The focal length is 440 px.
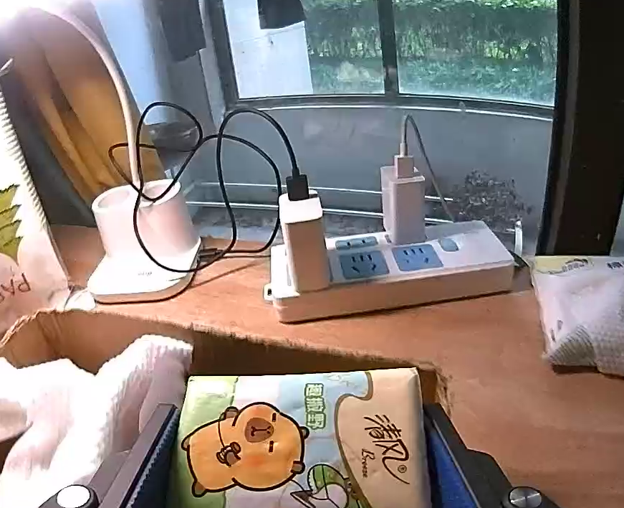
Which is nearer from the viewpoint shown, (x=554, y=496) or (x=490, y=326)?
(x=554, y=496)

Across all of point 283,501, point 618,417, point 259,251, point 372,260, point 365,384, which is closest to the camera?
point 283,501

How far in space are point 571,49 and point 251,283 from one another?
1.186ft

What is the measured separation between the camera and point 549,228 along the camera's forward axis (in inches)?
16.68

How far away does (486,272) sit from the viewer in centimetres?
31.9

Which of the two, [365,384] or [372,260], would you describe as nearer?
[365,384]

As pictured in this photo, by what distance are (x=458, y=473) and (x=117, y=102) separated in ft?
1.339

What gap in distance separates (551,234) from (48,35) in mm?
538

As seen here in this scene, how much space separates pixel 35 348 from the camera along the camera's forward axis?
0.252 metres

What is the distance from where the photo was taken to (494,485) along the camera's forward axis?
0.254 ft

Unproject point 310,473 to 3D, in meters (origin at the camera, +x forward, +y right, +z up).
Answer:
(0.092, 0.000, -0.050)

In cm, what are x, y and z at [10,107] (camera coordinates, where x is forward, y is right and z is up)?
(36.4, -31.0, 16.0)

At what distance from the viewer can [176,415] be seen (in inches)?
4.21

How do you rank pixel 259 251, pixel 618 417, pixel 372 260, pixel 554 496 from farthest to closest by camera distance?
pixel 259 251 > pixel 372 260 > pixel 618 417 > pixel 554 496

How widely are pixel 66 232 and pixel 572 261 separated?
0.549 meters

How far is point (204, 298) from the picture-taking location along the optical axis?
0.364 m

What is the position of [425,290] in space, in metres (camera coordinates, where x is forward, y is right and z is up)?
(0.321, 0.085, -0.027)

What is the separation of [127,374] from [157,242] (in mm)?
206

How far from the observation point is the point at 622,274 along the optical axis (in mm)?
265

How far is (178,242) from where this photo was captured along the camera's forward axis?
39.2 centimetres

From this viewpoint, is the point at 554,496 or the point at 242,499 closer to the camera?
the point at 242,499

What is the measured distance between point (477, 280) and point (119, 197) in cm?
33.2

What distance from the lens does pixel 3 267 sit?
1.001ft
